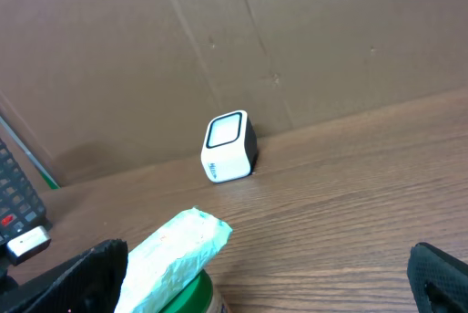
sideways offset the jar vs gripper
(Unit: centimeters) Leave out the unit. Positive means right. -5.5
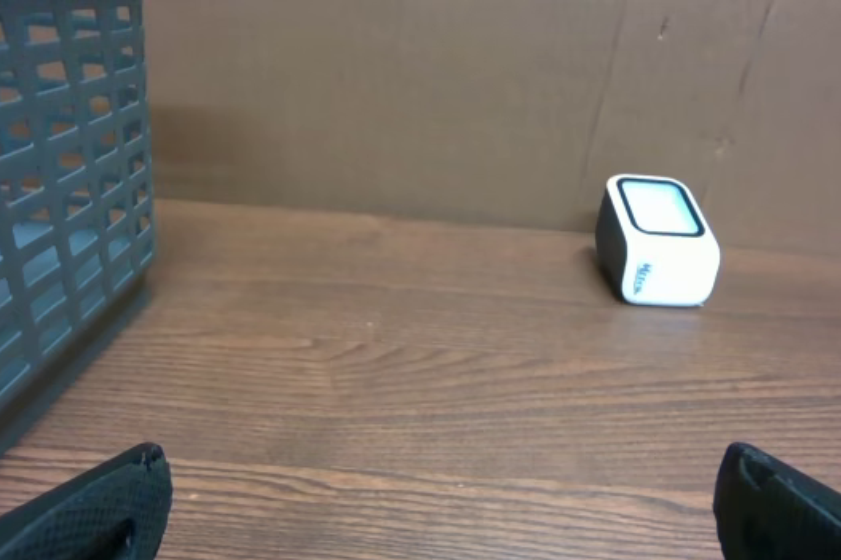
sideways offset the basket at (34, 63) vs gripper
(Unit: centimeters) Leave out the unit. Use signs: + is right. -19.4
